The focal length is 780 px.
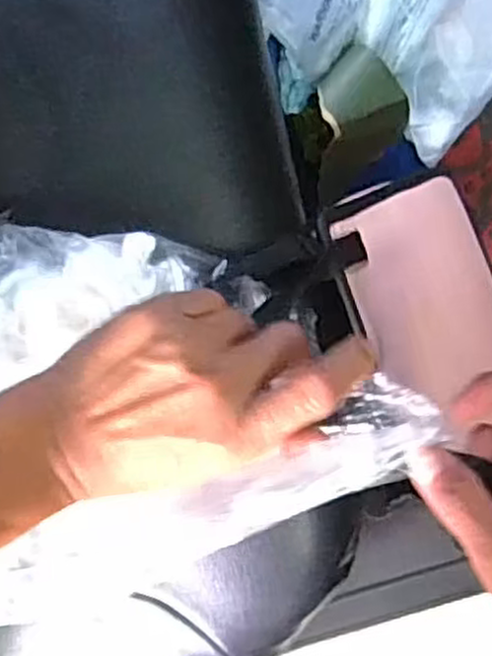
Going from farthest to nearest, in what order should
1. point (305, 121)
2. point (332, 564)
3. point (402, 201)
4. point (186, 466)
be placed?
point (305, 121)
point (402, 201)
point (332, 564)
point (186, 466)

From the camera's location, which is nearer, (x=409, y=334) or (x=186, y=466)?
(x=186, y=466)

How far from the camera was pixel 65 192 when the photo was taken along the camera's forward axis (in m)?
0.464

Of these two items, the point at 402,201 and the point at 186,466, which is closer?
the point at 186,466

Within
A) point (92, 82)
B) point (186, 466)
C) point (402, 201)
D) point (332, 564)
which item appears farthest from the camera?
point (402, 201)

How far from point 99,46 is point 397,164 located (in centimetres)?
35.9

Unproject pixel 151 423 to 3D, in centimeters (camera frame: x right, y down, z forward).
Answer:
(-4.1, 4.1, 33.9)

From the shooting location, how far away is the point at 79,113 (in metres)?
0.457

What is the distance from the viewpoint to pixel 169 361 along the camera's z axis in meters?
0.334

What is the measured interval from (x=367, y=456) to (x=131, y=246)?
0.554ft

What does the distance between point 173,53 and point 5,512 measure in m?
0.268

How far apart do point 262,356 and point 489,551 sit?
0.436ft

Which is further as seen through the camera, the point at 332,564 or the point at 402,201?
the point at 402,201

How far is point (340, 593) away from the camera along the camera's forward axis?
0.756 m

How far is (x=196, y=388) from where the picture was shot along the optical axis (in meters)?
0.331

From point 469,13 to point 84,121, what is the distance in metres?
0.411

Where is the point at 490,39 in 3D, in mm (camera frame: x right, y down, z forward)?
(223, -263, 700)

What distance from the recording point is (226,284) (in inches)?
17.47

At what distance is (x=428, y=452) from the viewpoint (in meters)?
0.364

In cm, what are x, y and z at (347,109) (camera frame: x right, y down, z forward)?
(8.8, -18.7, 66.6)

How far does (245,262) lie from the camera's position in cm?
45.8

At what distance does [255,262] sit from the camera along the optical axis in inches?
18.15

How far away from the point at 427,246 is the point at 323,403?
0.958ft
